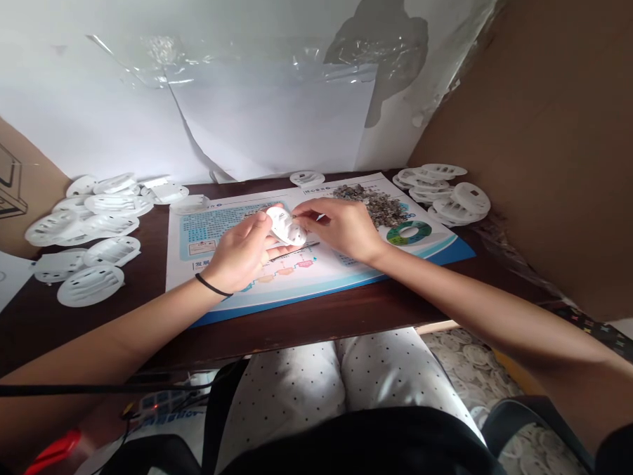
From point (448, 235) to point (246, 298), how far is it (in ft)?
1.045

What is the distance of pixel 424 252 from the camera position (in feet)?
1.072

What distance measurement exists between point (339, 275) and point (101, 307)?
287mm

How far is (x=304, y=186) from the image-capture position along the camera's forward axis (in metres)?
0.442

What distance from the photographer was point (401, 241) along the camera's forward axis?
347 millimetres

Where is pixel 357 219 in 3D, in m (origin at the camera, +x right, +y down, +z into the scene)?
(0.043, -0.025, 0.241)

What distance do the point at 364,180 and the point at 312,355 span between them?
446 mm

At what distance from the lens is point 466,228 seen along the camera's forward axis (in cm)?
36.8

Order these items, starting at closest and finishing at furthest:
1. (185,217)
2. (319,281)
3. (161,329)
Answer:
(161,329)
(319,281)
(185,217)

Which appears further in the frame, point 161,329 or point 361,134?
point 361,134

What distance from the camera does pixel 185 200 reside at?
38.6cm

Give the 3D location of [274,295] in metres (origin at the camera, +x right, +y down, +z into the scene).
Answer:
(-0.052, 0.094, 0.270)

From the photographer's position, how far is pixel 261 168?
0.449 m

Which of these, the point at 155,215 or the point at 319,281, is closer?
the point at 319,281

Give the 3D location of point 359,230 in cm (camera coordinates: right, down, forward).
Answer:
(4.6, -1.0, 24.3)

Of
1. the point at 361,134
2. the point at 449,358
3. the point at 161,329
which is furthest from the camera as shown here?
the point at 449,358

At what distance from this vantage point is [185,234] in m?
0.343

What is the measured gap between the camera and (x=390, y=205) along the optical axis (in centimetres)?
40.7

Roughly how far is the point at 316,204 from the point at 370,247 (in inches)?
3.40

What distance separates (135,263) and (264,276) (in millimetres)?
188

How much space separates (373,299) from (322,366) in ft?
0.757

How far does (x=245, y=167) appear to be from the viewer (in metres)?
0.439

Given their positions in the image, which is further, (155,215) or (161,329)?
(155,215)
